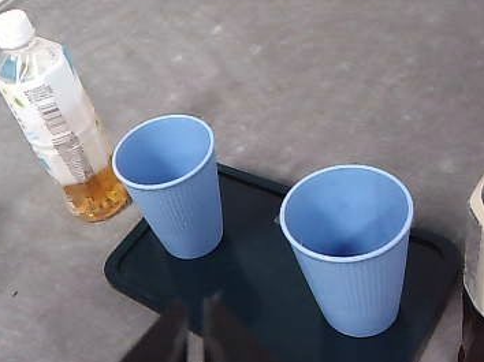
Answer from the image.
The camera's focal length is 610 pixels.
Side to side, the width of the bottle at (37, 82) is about 6.0 cm.
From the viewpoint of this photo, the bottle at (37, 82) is 48.3 cm away.
